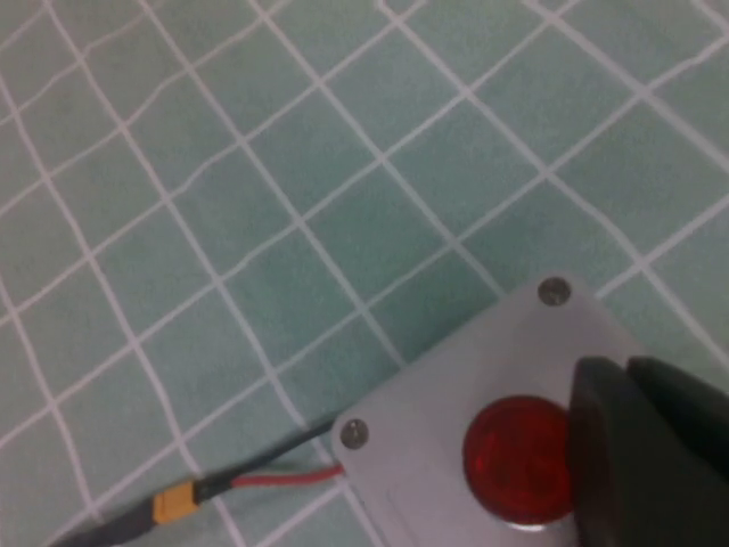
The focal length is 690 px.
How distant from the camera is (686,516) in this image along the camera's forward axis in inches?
1.81

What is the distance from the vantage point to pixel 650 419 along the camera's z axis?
0.269 ft

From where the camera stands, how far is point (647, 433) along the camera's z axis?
0.08 metres
